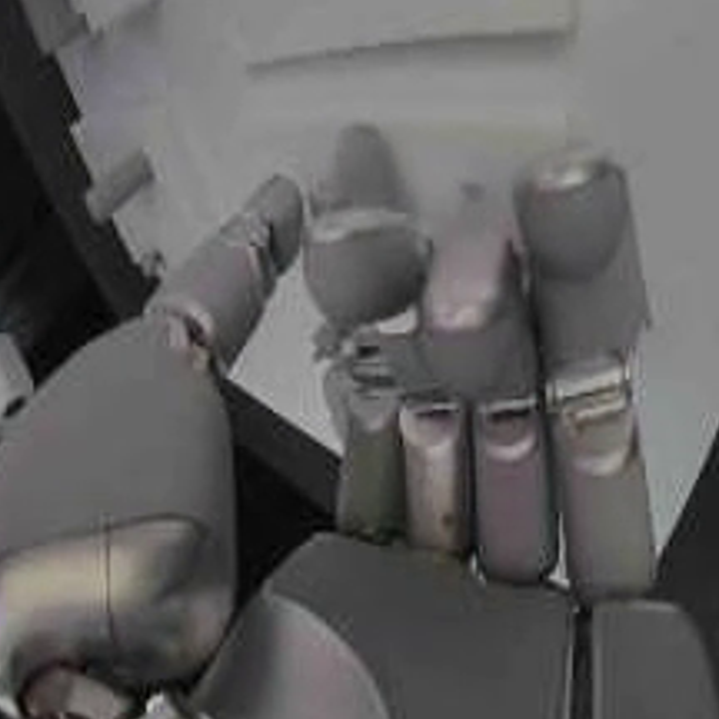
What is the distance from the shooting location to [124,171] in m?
0.199

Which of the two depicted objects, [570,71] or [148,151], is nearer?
[570,71]

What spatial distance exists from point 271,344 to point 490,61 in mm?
208

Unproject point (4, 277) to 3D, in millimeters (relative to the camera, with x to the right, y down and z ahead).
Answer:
(-1003, -155, 1030)

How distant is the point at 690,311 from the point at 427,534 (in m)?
0.081

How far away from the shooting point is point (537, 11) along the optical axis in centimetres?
7.5

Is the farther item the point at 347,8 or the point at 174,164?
the point at 174,164

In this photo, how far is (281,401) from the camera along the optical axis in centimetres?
33.8

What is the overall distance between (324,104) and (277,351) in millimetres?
161

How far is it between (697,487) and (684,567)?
5.0 centimetres

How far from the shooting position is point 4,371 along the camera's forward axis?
9.78 inches

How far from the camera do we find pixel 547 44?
8.4cm

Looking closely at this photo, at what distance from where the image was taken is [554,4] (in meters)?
0.072

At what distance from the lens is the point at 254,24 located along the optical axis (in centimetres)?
12.0

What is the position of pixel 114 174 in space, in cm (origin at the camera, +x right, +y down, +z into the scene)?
(-12.3, -7.2, 19.7)

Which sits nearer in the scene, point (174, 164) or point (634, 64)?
point (634, 64)

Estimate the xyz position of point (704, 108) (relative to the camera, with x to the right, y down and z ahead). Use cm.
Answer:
(7.2, -3.8, 7.2)

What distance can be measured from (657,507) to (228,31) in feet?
0.685

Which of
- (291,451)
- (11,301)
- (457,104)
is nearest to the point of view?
(457,104)

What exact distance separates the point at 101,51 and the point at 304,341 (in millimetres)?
174

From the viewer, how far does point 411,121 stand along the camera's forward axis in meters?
0.109

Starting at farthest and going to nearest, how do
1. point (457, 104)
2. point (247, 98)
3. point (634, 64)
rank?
point (247, 98)
point (457, 104)
point (634, 64)

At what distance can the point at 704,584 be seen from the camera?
0.529 ft
